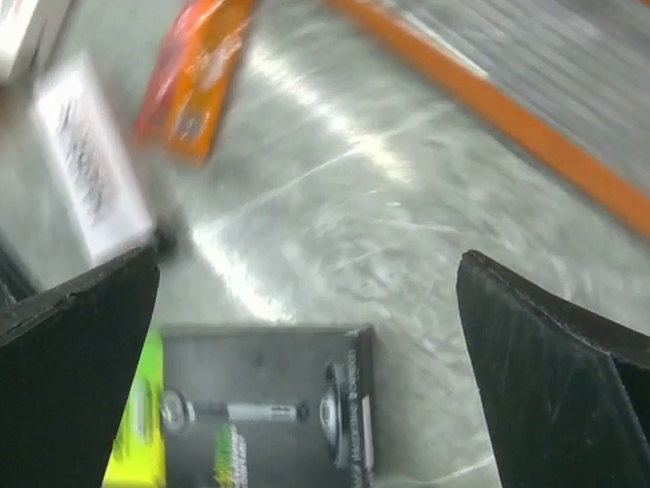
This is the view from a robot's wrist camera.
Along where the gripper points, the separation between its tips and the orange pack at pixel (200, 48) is 27.5 cm.
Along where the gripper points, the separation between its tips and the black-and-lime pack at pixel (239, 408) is 2.5 cm.
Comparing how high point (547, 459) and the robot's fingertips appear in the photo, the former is lower.
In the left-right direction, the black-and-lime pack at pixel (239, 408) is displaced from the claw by 4.7 cm left.
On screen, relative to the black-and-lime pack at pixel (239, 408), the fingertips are higher.
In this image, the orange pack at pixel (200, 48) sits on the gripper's left.
